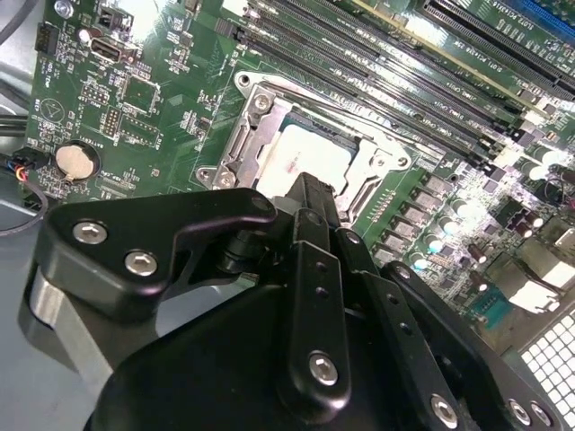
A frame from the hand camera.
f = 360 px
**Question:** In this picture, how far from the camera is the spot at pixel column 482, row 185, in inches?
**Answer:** approximately 8.0 in

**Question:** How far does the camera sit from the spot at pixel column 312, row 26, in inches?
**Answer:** approximately 6.5 in

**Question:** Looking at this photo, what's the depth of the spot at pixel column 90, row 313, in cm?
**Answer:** approximately 6.7 cm

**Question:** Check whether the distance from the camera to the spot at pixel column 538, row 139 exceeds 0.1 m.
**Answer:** yes

